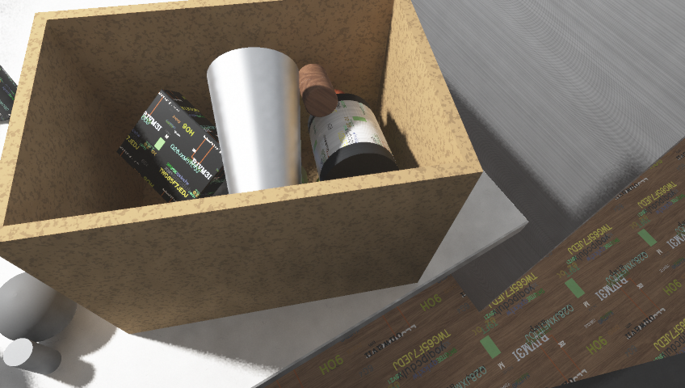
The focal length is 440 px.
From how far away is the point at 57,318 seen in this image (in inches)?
15.61

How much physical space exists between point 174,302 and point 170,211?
0.510 feet

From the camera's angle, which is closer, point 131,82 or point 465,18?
point 131,82

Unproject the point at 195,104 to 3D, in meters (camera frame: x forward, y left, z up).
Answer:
(0.445, 0.150, 0.091)

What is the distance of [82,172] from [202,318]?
17.8 cm

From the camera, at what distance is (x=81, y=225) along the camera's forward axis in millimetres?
252

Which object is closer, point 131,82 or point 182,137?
point 182,137

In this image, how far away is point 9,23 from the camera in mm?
648

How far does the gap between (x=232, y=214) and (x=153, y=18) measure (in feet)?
0.645

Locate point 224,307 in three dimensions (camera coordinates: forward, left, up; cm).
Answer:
(41.9, 11.3, -10.9)

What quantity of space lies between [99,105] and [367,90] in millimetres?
269

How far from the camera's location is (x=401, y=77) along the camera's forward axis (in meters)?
0.394

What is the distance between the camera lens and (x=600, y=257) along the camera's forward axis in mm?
1477

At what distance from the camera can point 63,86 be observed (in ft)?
1.143

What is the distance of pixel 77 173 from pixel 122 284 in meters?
0.100

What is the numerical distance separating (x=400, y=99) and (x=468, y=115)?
0.633 meters

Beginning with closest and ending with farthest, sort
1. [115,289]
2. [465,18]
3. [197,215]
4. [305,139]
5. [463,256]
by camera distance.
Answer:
[197,215] < [115,289] < [463,256] < [305,139] < [465,18]

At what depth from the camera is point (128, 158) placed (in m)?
0.363

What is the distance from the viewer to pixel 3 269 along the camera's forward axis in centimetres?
46.0

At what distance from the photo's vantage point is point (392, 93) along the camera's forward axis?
0.427 meters

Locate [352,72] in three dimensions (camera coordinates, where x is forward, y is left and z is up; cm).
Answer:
(44.8, -1.0, 12.5)

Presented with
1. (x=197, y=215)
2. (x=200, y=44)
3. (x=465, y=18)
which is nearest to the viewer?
(x=197, y=215)

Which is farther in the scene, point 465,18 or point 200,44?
point 465,18
